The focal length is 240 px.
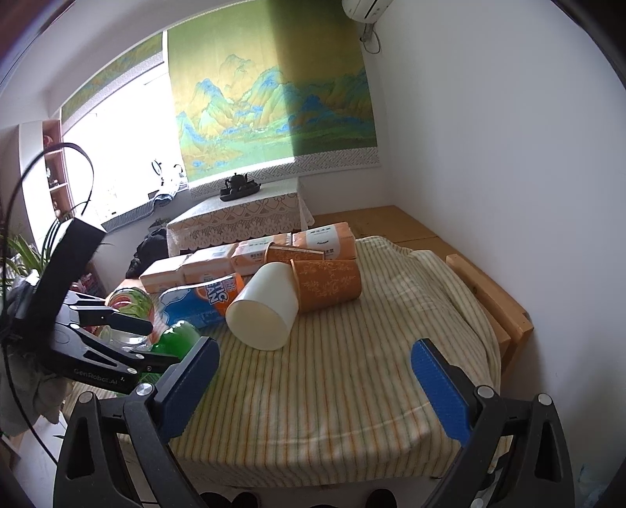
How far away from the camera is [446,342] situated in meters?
0.22

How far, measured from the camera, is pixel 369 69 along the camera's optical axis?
4.177 feet

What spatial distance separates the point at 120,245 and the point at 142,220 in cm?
43.0

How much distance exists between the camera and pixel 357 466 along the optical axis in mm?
147

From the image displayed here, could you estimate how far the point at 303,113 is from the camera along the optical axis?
1.45 m

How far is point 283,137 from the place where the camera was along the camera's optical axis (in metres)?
1.53

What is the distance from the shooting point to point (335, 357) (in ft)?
0.81

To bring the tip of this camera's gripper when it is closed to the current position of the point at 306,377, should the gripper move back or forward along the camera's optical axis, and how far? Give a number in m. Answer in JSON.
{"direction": "forward", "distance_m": 0.099}

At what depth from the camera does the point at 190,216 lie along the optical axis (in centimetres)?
109.7

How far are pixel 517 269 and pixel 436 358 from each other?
0.85 metres

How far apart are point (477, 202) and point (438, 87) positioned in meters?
0.58

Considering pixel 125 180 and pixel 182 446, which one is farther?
pixel 125 180

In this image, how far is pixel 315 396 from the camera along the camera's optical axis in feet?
0.68

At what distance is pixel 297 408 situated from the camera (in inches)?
7.75

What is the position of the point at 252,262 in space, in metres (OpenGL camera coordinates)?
(-0.113, 0.015, -0.428)

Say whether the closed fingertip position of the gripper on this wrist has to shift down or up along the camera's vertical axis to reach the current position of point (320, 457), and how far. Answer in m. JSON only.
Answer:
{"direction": "down", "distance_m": 0.113}

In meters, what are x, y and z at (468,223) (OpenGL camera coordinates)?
(0.683, 0.208, -0.899)

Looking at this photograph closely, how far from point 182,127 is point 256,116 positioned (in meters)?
0.59

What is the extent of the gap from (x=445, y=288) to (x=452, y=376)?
1.000 feet

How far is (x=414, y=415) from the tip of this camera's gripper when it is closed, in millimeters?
126

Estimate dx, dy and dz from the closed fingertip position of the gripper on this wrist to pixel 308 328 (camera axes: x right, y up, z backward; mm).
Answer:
(-8, -36, -163)

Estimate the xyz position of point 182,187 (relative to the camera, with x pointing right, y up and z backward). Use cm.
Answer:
(-106.9, 67.7, -166.5)

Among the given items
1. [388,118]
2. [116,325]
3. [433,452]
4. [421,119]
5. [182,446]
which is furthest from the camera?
[388,118]

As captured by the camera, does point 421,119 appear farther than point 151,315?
Yes

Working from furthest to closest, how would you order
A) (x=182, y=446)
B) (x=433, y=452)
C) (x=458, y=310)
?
(x=458, y=310)
(x=182, y=446)
(x=433, y=452)

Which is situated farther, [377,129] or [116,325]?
[377,129]

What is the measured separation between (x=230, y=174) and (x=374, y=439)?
5.992 ft
